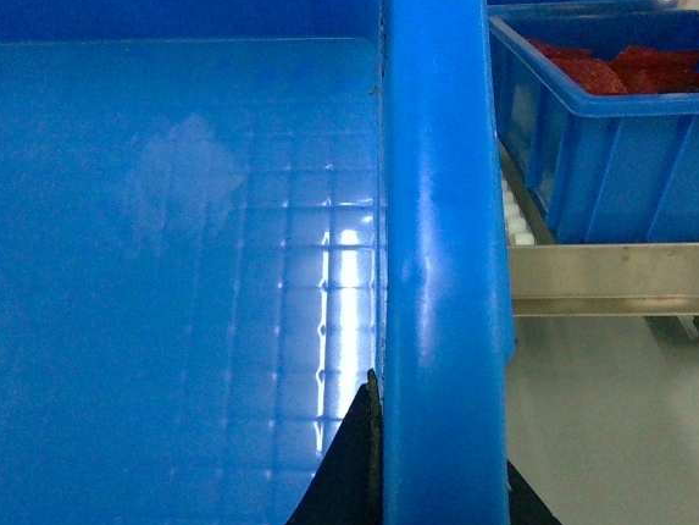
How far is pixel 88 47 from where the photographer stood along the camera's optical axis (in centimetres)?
29.3

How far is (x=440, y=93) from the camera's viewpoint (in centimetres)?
7.9

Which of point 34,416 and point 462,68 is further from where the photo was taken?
point 34,416

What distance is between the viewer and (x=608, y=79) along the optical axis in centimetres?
78.1

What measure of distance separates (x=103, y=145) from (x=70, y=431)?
0.149 m

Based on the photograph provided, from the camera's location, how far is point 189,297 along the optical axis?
238 mm

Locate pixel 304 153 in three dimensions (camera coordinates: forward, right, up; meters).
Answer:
(0.260, -0.024, 0.058)

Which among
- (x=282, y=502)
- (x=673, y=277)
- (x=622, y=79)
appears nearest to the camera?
(x=282, y=502)

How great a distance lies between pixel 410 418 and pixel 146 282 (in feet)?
0.678

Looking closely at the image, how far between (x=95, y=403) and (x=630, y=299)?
0.475 meters

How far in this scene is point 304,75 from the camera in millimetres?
275

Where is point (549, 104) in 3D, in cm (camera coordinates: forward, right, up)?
(49.9, 20.4, 16.1)

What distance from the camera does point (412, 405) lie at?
6.6 cm

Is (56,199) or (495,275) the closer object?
(495,275)

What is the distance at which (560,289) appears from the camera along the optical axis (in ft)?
1.613

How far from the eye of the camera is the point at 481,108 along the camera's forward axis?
0.257ft

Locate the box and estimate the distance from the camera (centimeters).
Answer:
(164, 282), 24.1 centimeters

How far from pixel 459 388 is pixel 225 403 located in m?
0.176
